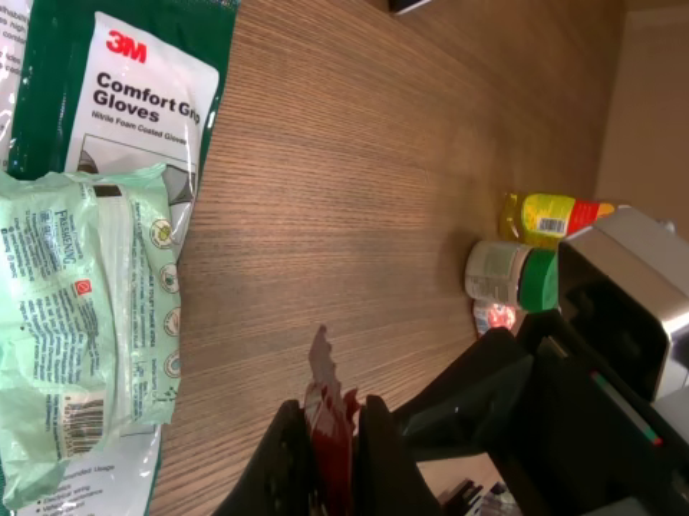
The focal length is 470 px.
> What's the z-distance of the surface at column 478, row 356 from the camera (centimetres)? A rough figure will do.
I'd say 18 centimetres.
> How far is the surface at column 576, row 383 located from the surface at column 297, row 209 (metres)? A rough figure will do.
My estimate is 0.18 metres.
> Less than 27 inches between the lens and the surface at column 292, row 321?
Yep
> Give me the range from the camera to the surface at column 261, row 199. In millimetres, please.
Roughly 268 millimetres.
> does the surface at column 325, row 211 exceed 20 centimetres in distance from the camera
Yep
